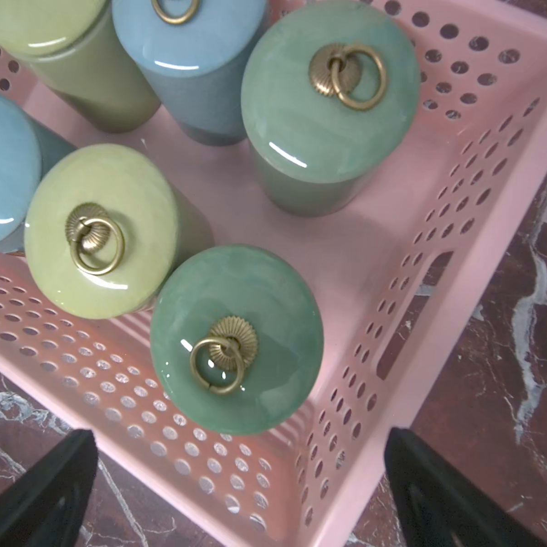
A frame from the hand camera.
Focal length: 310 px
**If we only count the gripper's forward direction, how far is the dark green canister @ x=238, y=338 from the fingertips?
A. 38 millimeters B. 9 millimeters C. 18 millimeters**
A

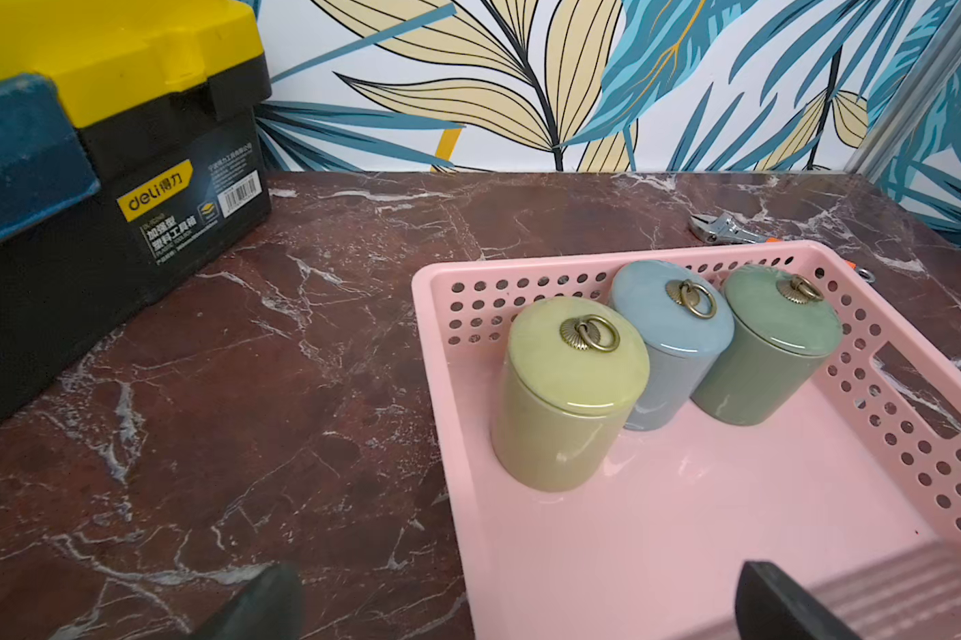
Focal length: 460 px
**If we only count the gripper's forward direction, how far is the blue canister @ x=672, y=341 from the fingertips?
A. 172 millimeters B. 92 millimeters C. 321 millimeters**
A

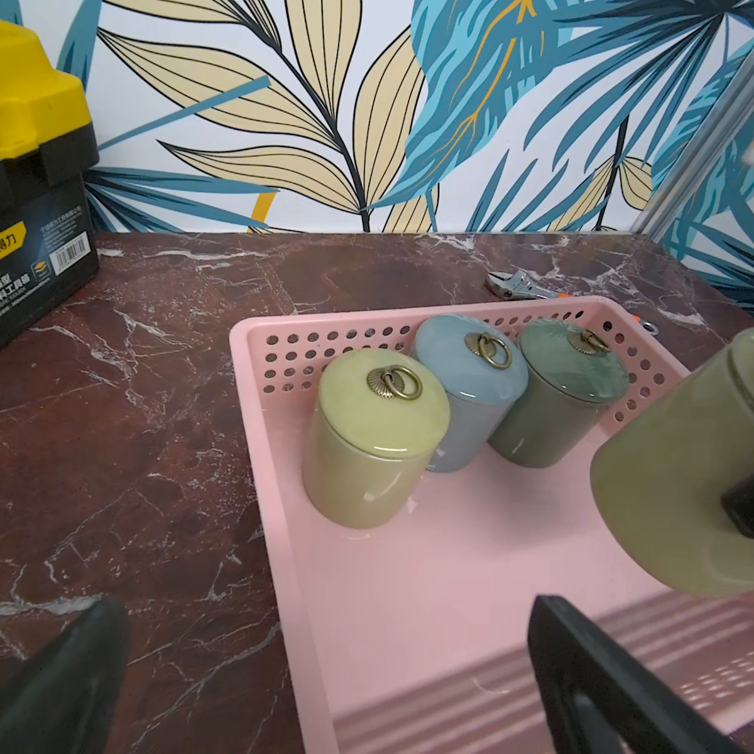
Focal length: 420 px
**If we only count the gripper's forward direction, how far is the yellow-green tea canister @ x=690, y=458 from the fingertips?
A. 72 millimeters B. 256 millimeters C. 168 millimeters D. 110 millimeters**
A

